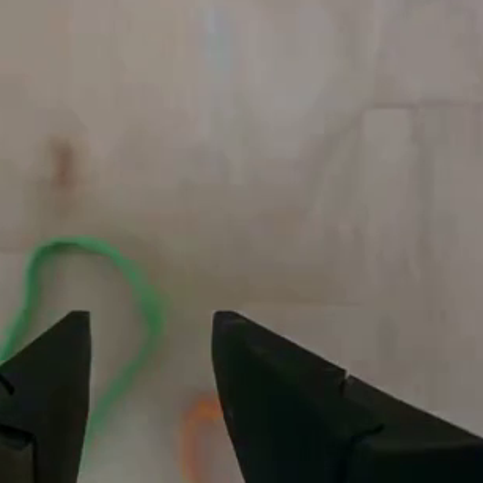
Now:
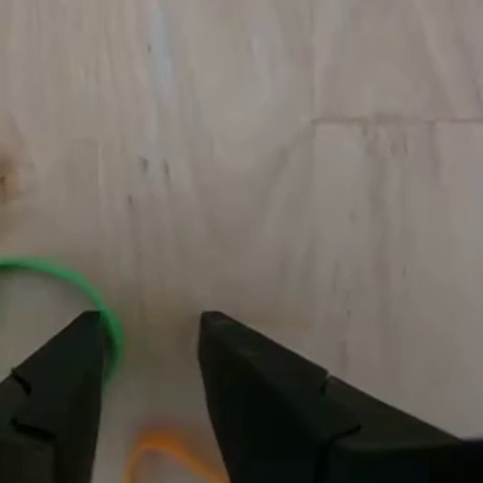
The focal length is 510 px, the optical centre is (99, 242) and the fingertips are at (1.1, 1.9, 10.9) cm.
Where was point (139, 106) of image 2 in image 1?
[193, 96]
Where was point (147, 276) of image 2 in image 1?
[198, 254]
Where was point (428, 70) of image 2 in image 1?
[480, 56]
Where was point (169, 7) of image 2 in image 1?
[223, 2]
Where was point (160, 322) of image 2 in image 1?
[209, 298]
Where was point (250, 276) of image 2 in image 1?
[296, 255]
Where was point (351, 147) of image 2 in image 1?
[399, 131]
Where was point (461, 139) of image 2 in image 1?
out of view
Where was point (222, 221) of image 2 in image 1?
[269, 203]
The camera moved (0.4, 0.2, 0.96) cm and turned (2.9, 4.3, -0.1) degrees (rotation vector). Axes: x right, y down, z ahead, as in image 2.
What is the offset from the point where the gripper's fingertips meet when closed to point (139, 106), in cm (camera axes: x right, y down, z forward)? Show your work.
In image 1: (193, 96)
Lens distortion: small
Without the rotation = (193, 96) rotated by (-2.9, -4.3, 0.1) degrees = (153, 125)
Parallax in y = 125 - 106 = 19 px
Pixels from centre = 125 - 242 = -117 px
Depth = (focal length * move down - pixels from centre * move ahead) / parallax = (510 * 0.2 - (-117) * 0.96) / 19 = (102 - (-112.32)) / 19 = 214.32 / 19 = 11.3 cm
Right of the camera = (x - centre x) * depth / focal length = (139 - 99) * 11.3 / 510 = 0.9 cm
Down from the camera = (y - centre y) * depth / focal length = (106 - 242) * 11.3 / 510 = -3.0 cm
From the fingertips = (right, down, depth) - fingertips = (0.9, -3.0, 11.3) - (1.1, 1.9, 10.9) = (-0.2, -4.9, 0.4) cm
Would closing now pinch that exact spot? no
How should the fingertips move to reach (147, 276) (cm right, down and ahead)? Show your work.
In image 1: (198, 254)
Lens distortion: small, but the parallax is too slight for a reliable depth
Estimated depth ≈ 11.3 cm
Right of the camera = (x - centre x) * depth / focal length = (147 - 99) * 11.3 / 510 = 1.1 cm
Down from the camera = (y - centre y) * depth / focal length = (276 - 242) * 11.3 / 510 = 0.8 cm
From the fingertips = (right, down, depth) - fingertips = (1.1, 0.8, 11.3) - (1.1, 1.9, 10.9) = (0.0, -1.1, 0.4) cm
Would closing now pinch that exact spot? maybe
